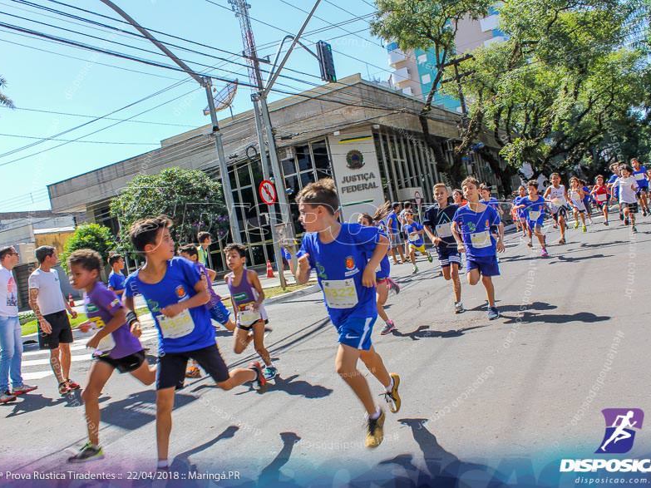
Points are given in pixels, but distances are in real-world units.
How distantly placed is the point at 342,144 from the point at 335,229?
70.8 ft

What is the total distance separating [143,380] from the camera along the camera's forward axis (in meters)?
4.32

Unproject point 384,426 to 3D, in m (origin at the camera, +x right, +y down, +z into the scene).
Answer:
(0.45, 1.40, 3.83)

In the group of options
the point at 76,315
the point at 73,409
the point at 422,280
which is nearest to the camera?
the point at 73,409

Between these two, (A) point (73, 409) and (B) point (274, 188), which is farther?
(B) point (274, 188)

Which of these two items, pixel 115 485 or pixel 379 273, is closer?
pixel 115 485

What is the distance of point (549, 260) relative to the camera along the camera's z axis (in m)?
10.5

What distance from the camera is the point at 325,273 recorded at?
3.74 meters

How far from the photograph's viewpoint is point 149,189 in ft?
82.4

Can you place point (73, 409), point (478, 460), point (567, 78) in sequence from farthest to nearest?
point (567, 78) → point (73, 409) → point (478, 460)

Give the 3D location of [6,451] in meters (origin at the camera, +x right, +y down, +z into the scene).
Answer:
(-2.98, 1.93, 4.69)

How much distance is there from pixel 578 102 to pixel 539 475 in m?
31.6

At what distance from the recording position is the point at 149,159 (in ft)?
101

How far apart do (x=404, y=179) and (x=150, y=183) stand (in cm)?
1356

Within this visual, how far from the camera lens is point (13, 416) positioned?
5.89m

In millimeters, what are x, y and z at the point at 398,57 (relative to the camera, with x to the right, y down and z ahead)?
(9781, -24890, 66570)

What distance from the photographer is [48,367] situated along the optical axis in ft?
28.3

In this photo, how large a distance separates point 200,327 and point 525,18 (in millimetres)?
26562

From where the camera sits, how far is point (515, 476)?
9.25ft

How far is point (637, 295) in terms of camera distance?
635 cm

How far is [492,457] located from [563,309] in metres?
3.88

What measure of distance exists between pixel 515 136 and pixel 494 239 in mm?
31844

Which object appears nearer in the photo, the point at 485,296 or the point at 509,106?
the point at 485,296
